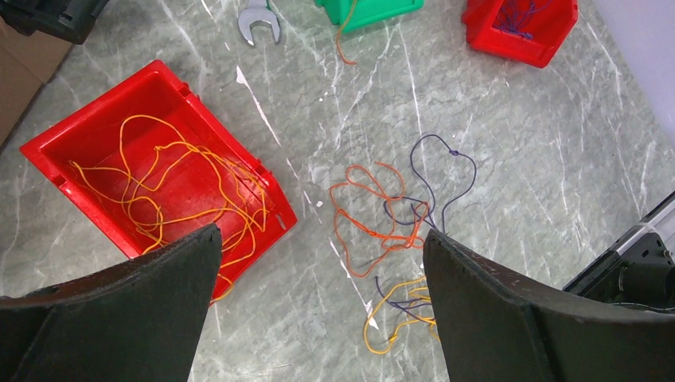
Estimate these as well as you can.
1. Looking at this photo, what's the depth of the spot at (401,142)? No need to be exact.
~0.42 m
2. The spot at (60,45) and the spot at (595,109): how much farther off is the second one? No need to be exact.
~0.23 m
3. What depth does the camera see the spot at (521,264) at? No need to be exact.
~0.45 m
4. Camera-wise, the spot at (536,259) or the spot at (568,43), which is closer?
the spot at (536,259)
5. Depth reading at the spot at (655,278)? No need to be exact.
~0.44 m
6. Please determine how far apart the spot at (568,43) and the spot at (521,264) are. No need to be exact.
~0.37 m
